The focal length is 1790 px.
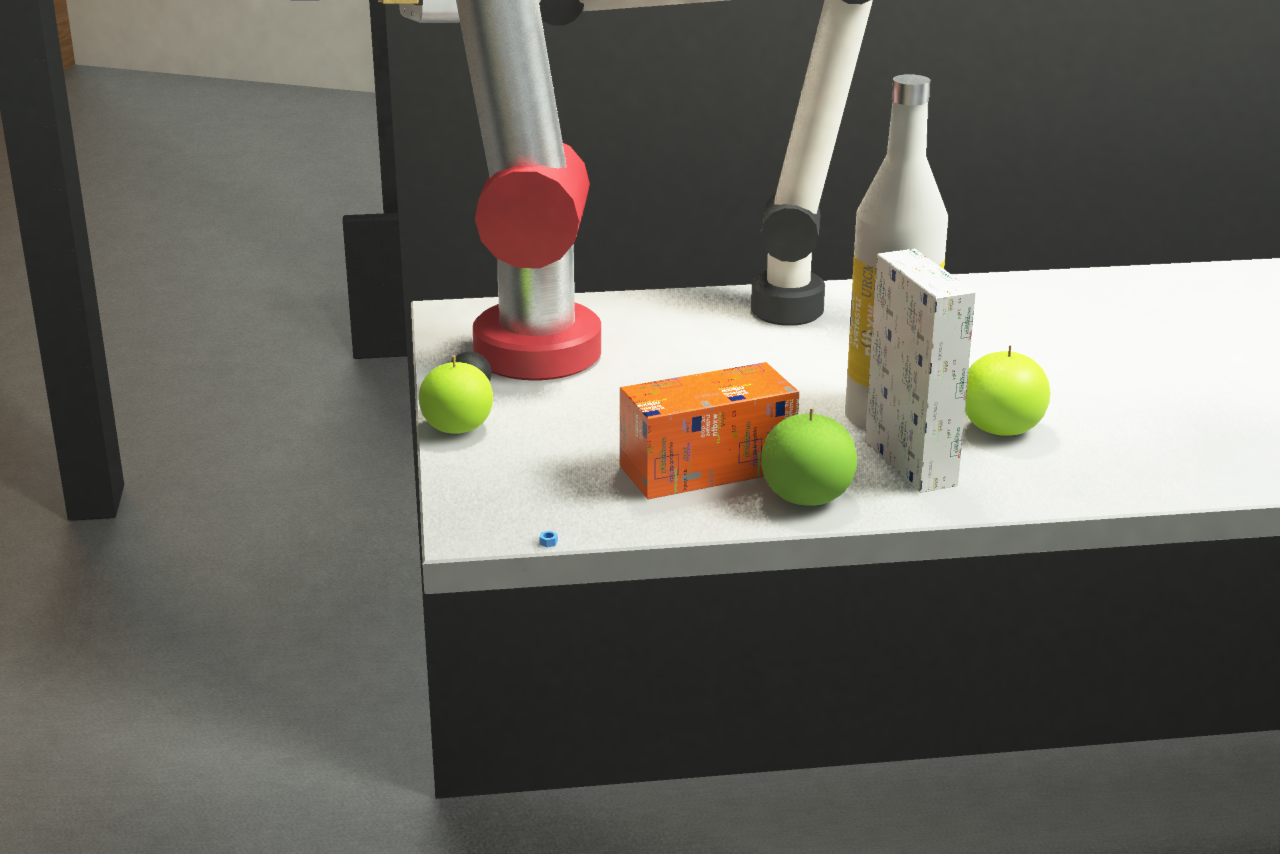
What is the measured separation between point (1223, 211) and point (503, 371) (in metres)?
1.02

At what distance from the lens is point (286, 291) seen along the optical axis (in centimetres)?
402.6

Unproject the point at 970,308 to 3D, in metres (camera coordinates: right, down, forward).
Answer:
(0.256, -0.092, 1.390)

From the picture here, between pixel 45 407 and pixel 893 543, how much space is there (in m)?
2.50

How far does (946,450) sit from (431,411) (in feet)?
1.42

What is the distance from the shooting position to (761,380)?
147.0 centimetres

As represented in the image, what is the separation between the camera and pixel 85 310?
9.634 ft

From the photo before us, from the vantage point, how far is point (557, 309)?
1.64m

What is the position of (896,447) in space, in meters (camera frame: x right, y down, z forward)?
(0.212, 0.017, 1.479)

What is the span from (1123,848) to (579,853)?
710 mm

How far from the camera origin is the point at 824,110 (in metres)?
1.67

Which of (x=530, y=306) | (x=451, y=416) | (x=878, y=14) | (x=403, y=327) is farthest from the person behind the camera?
(x=403, y=327)

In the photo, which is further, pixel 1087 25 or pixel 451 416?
pixel 1087 25

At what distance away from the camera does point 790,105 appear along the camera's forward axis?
80.83 inches

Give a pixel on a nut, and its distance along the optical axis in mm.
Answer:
(548, 539), 1372 mm

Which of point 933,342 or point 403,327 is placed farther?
point 403,327

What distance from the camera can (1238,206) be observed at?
7.169 ft

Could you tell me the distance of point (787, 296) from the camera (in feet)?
5.70
